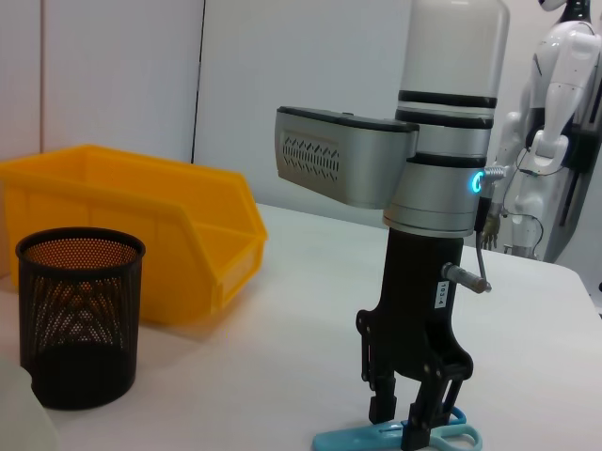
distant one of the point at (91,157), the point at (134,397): The point at (91,157)
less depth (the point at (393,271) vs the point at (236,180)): The point at (393,271)
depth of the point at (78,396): 392 millimetres
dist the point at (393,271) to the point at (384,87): 570 millimetres
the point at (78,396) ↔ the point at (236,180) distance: 268 millimetres
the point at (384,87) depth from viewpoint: 860 millimetres
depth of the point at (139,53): 724 millimetres
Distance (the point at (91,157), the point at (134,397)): 297 millimetres
